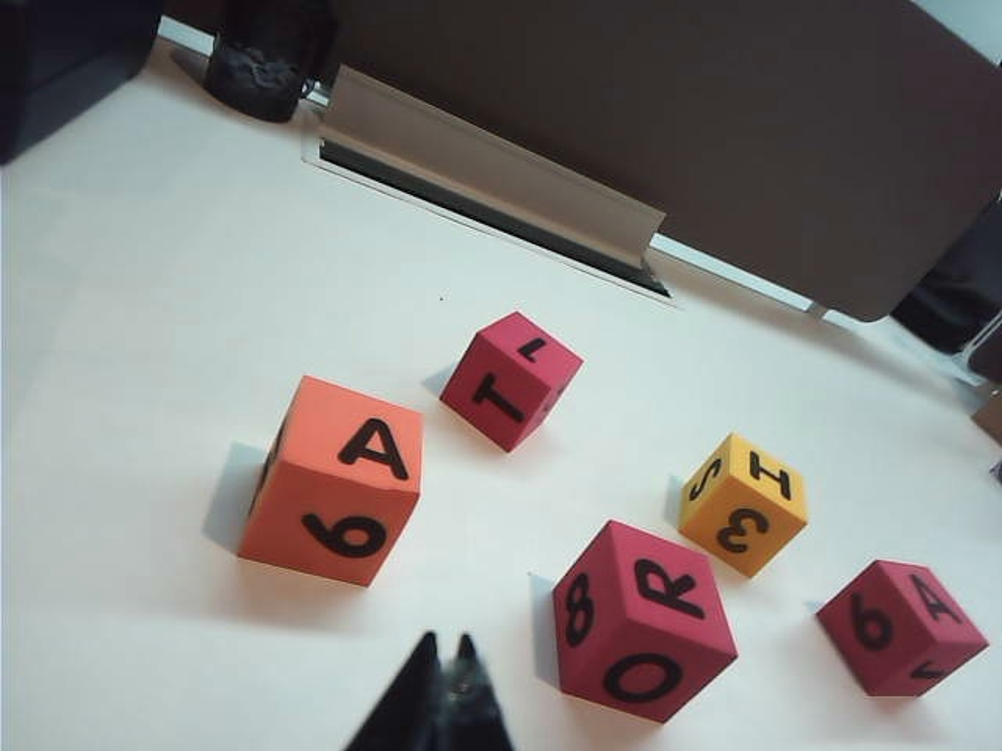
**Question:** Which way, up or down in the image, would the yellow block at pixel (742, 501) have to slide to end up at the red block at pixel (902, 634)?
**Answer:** down

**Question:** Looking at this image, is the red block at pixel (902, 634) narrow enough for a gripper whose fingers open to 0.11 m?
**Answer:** Yes.

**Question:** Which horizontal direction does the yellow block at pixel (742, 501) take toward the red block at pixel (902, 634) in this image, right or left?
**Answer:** right

